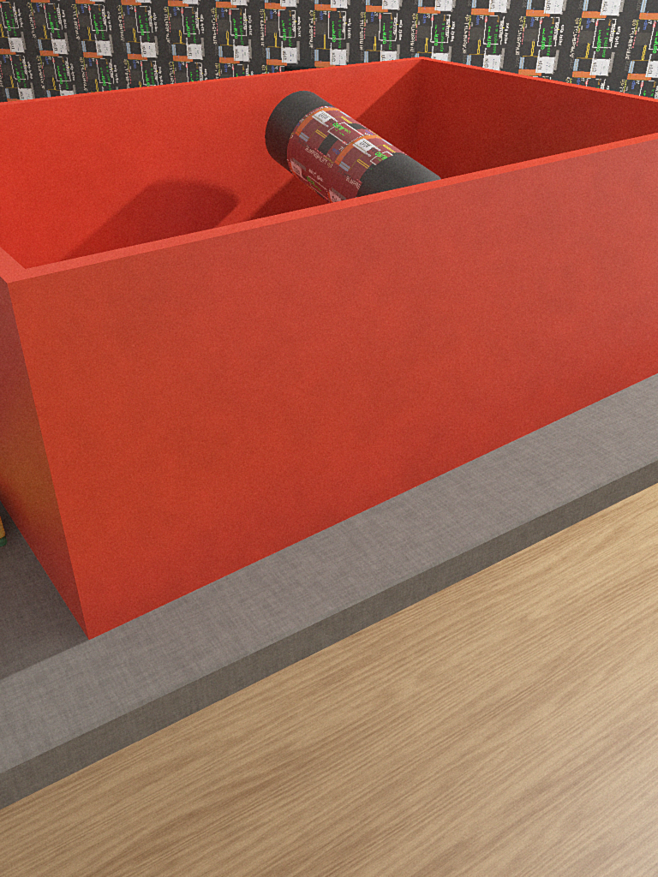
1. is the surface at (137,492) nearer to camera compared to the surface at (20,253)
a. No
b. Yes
b
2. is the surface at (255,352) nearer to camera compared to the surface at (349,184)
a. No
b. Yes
b
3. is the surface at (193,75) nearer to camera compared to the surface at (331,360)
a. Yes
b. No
b
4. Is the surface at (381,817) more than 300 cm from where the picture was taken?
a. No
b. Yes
a
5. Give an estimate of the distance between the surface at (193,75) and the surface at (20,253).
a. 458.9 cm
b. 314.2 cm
b
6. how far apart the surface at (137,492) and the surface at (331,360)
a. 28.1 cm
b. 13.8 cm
b
